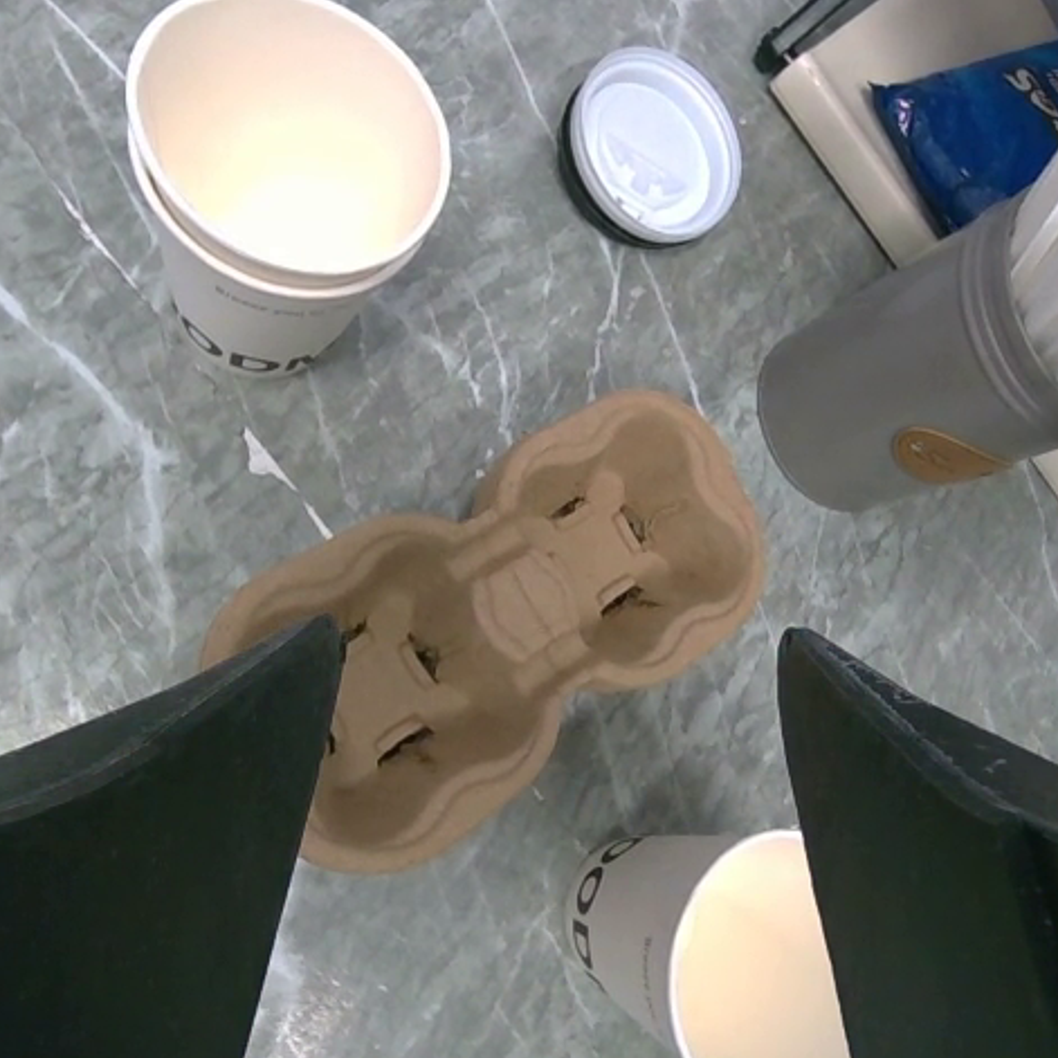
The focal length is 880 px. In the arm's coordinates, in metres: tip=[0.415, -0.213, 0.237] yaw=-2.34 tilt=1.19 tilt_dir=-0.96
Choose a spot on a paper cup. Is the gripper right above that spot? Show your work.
Paper cup: at (290, 135)
Going straight down, the gripper lands at: (352, 713)
Gap right in the picture ≈ -0.048 m
Gap up in the picture ≈ 0.154 m
Picture right, in the arm's axes = (cos(yaw), sin(yaw)) = (cos(-2.34), sin(-2.34)) = (-0.696, -0.718)
Picture up, in the arm's axes = (-sin(yaw), cos(yaw)) = (0.718, -0.696)
Move = gap right × picture right + gap up × picture up = -0.048 × (-0.696, -0.718) + 0.154 × (0.718, -0.696) = (0.144, -0.073) m
New position = tip + move = (0.415, -0.213) + (0.144, -0.073) = (0.559, -0.286) m
Length of the move = √(0.144² + (-0.073)²) = 0.161 m
Lined up (within 0.02 m)? 0.161 ≥ 0.02, so no
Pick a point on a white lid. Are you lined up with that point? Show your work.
White lid: at (650, 129)
Going straight down, the gripper lands at: (352, 713)
Gap right in the picture ≈ 0.119 m
Gap up in the picture ≈ 0.289 m
Picture right, in the arm's axes = (cos(yaw), sin(yaw)) = (cos(-2.34), sin(-2.34)) = (-0.696, -0.718)
Picture up, in the arm's axes = (-sin(yaw), cos(yaw)) = (0.718, -0.696)
Move = gap right × picture right + gap up × picture up = 0.119 × (-0.696, -0.718) + 0.289 × (0.718, -0.696) = (0.125, -0.287) m
New position = tip + move = (0.415, -0.213) + (0.125, -0.287) = (0.540, -0.500) m
Length of the move = √(0.125² + (-0.287)²) = 0.313 m
Lined up (within 0.02 m)? 0.313 ≥ 0.02, so no
